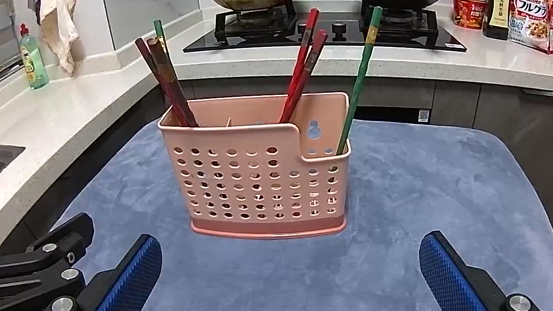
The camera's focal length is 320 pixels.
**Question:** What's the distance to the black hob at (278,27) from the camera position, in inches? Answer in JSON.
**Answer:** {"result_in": 35.6}

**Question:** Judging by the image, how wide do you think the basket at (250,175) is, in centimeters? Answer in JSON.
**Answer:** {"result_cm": 17.6}

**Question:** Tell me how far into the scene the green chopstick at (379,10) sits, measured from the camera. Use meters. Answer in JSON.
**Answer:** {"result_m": 0.282}

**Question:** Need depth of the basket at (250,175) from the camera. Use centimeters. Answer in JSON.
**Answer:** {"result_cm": 30.8}

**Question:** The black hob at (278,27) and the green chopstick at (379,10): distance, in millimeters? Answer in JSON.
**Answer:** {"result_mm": 675}

